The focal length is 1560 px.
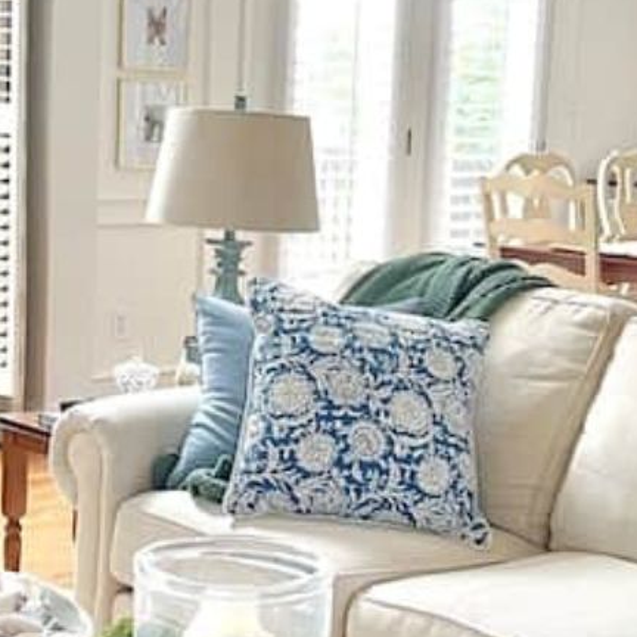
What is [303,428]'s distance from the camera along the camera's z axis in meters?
2.95

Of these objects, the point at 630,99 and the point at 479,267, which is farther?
the point at 630,99

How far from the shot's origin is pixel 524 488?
3026 mm

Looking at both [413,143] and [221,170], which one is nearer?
[221,170]

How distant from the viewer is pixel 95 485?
3.12 meters

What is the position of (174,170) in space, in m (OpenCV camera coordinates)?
(-0.31, -0.32, 3.34)

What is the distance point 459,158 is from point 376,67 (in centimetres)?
68

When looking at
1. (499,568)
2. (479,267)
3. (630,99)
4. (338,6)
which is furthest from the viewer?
(630,99)

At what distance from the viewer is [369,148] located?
676 cm

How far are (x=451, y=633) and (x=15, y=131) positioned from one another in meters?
3.05

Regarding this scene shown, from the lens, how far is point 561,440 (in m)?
3.03

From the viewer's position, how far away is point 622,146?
782cm

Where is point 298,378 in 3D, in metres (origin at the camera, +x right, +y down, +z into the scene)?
(-0.04, 0.11, 2.97)

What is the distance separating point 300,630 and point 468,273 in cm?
180

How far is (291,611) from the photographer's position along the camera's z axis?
1.61 m

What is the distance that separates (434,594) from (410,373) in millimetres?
515

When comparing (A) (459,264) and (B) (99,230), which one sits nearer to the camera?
(A) (459,264)

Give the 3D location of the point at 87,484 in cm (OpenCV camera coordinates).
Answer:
(-46, 33, 313)

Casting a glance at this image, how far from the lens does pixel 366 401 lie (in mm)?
2967

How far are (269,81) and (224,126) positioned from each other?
9.98 ft

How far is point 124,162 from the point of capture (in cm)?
571

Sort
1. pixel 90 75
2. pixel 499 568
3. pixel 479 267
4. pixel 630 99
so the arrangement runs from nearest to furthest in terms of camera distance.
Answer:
pixel 499 568, pixel 479 267, pixel 90 75, pixel 630 99

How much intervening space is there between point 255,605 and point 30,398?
12.8ft
